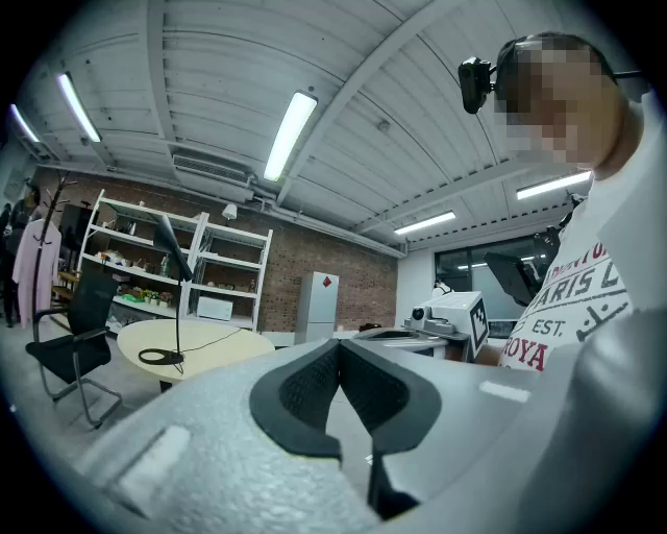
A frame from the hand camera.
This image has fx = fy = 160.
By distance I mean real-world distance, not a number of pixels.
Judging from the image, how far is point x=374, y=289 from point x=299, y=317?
2.083 metres
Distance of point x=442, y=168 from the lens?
1.573 metres
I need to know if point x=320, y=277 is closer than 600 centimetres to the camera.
Yes
